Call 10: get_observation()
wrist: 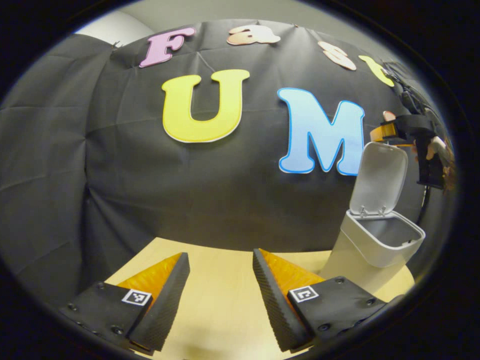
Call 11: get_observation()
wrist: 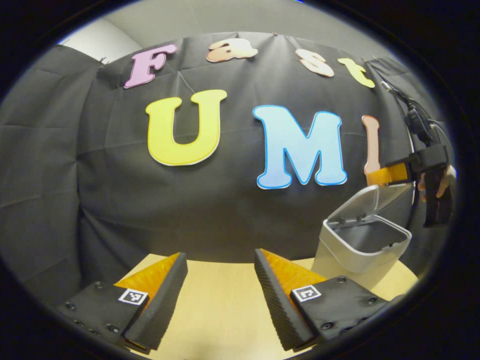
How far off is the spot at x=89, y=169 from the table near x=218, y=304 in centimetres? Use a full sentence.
The estimated distance from the spot at x=89, y=169 to the table near x=218, y=304 is 91.4 centimetres.

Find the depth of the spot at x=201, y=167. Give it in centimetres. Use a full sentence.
The range from the camera to the spot at x=201, y=167 is 56.3 centimetres.

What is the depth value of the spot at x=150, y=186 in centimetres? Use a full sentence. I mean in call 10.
The distance between the camera and the spot at x=150, y=186 comes out to 57.0 centimetres.

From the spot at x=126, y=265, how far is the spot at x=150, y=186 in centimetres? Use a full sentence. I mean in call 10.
The Euclidean distance from the spot at x=126, y=265 to the spot at x=150, y=186 measures 38.8 centimetres.

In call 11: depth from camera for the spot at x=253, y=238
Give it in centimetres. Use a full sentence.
Relative to the camera, the spot at x=253, y=238 sits at a depth of 59.4 centimetres.

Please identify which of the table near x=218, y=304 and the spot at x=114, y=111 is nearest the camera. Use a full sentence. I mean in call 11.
In the depth comparison of the table near x=218, y=304 and the spot at x=114, y=111, the closer one is the table near x=218, y=304.

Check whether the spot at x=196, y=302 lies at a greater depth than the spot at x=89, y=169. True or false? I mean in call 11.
False

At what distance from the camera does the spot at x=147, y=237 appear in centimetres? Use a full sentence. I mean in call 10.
The estimated depth of the spot at x=147, y=237 from the camera is 62.7 centimetres.

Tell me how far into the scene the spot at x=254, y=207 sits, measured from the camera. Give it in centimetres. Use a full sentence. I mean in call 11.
The scene depth at the spot at x=254, y=207 is 57.3 centimetres.

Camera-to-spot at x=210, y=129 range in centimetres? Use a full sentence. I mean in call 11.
From where the picture was taken, the spot at x=210, y=129 is about 55.8 centimetres away.

